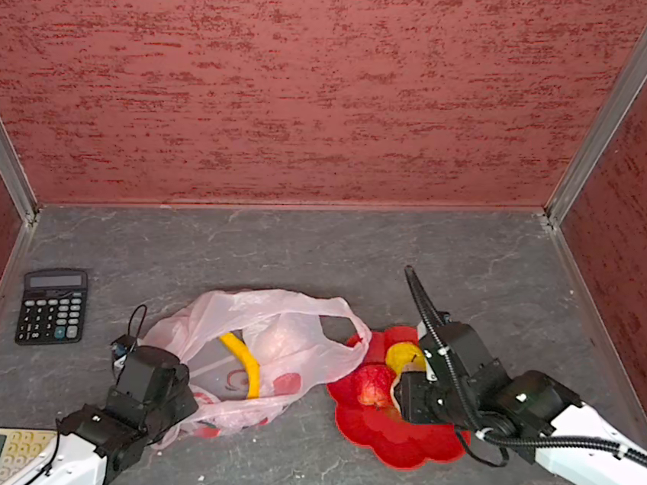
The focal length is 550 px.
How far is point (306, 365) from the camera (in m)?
0.904
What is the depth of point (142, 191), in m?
1.234
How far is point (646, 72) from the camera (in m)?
0.987
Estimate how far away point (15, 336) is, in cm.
101.2
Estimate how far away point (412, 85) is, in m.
1.029
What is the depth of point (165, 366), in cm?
67.7
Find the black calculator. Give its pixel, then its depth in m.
(53, 308), 1.039 m
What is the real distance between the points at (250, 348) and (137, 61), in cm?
54.8
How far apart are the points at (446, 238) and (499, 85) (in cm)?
32.5
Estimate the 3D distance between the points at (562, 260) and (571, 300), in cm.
12.5
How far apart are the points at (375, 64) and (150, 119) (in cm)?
44.2
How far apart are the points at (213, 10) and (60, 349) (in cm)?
65.2
